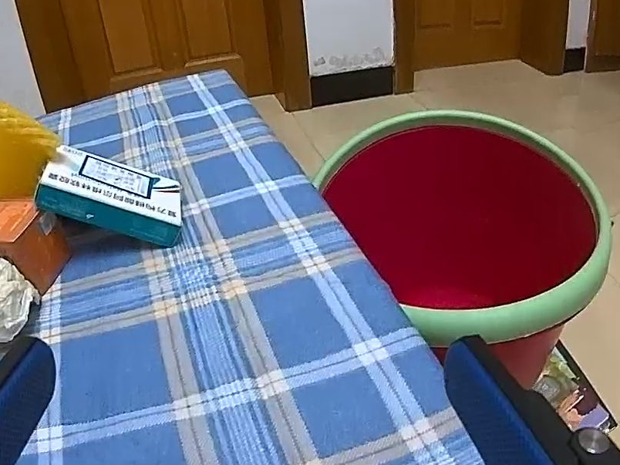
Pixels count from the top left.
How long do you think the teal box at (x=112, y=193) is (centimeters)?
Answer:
About 8.9 cm.
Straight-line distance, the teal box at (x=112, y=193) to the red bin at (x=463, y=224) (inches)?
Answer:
About 14.0 in.
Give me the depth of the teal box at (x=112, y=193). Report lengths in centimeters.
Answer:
About 27.3 cm.
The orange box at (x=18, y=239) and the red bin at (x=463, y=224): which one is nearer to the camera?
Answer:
The orange box.
